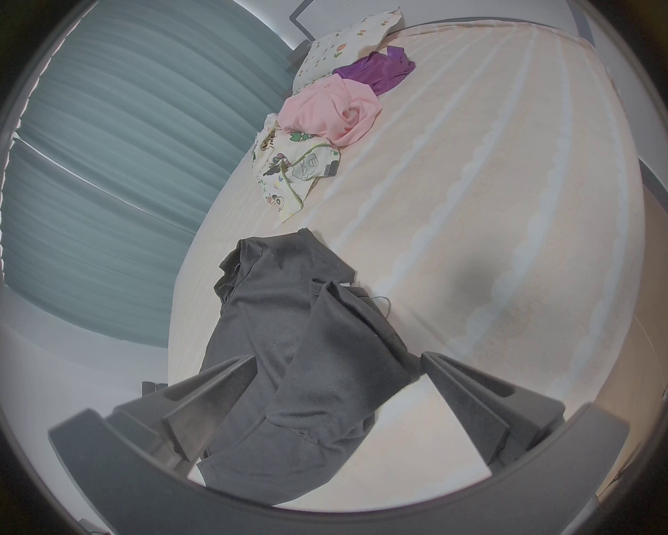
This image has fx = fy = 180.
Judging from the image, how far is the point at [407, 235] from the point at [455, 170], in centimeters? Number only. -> 8.6
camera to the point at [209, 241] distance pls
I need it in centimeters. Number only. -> 62.6
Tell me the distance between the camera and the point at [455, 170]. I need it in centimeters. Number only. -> 14.4
